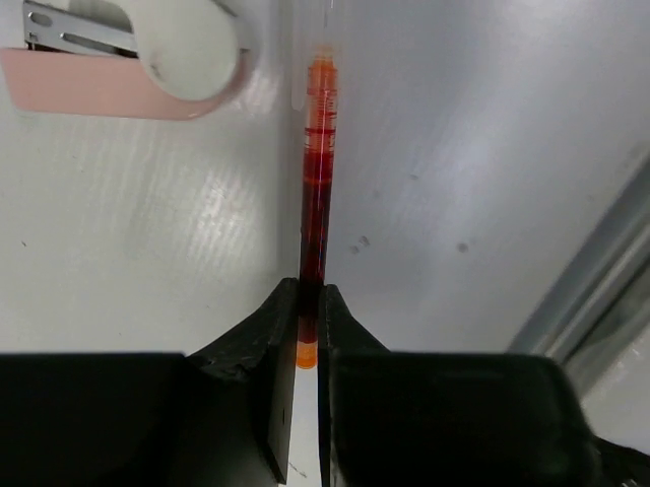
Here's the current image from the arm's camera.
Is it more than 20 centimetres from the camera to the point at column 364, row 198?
no
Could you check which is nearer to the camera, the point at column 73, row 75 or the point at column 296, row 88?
point at column 73, row 75
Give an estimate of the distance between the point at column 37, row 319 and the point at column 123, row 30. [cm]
12.4
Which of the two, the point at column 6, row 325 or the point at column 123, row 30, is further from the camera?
point at column 6, row 325
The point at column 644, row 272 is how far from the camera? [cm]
17.0
